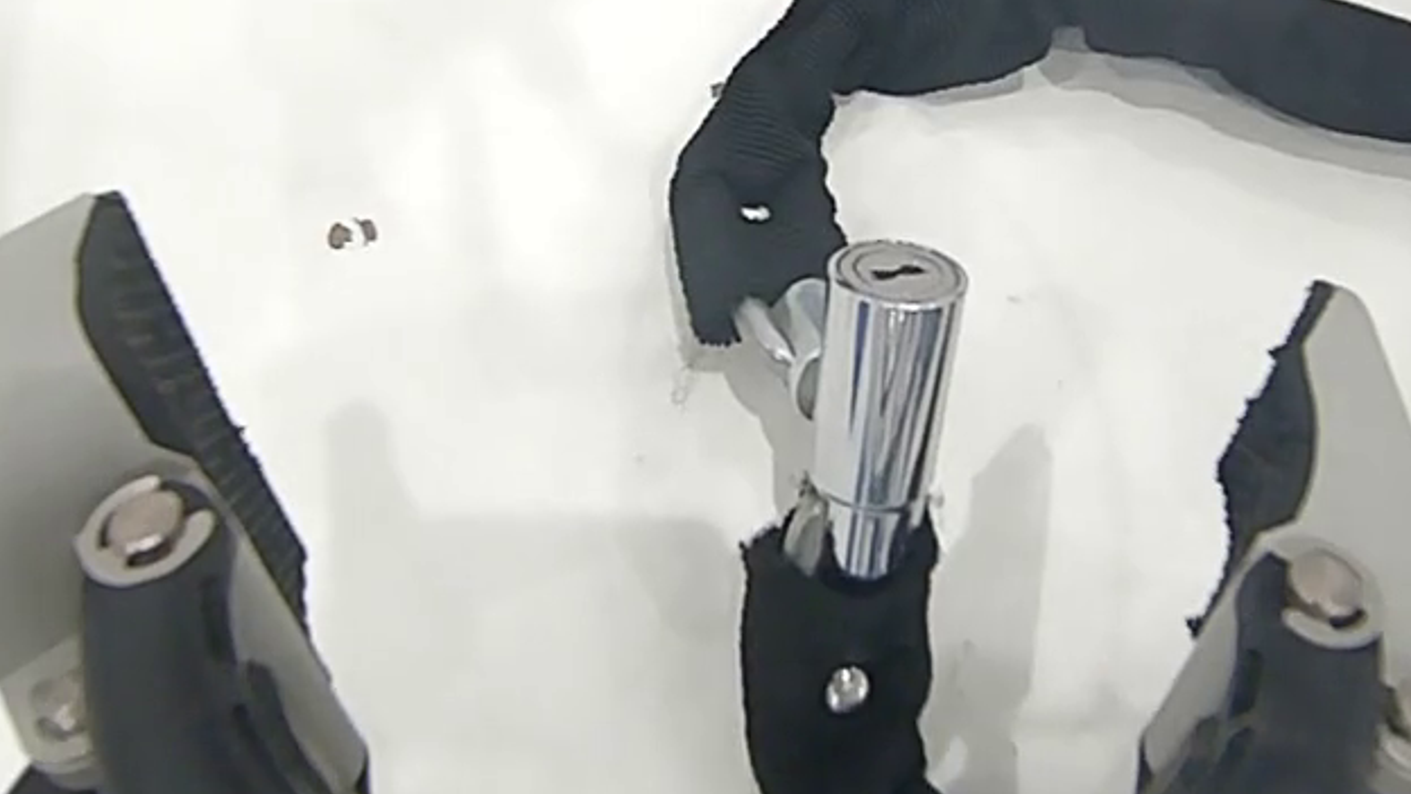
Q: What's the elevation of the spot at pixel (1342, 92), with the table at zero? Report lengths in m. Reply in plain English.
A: The spot at pixel (1342, 92) is 0.016 m above the table.
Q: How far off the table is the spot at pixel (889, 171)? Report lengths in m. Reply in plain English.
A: Measured up from the table, the spot at pixel (889, 171) is at 0.000 m.
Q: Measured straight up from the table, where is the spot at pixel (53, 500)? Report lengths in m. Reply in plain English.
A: Measured up from the table, the spot at pixel (53, 500) is at 0.109 m.
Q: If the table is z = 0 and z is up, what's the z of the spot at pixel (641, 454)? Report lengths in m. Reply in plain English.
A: The spot at pixel (641, 454) is 0.000 m above the table.
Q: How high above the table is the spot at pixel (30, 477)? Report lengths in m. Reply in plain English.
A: Measured up from the table, the spot at pixel (30, 477) is at 0.110 m.
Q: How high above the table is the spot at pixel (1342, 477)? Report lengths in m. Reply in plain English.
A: Relative to the table, the height of the spot at pixel (1342, 477) is 0.103 m.
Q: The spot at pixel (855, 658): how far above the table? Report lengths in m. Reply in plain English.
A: The spot at pixel (855, 658) is 0.031 m above the table.
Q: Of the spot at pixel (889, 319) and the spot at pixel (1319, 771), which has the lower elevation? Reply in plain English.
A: The one that's lower is the spot at pixel (889, 319).
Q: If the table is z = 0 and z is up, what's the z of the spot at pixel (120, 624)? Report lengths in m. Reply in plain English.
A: Measured up from the table, the spot at pixel (120, 624) is at 0.114 m.
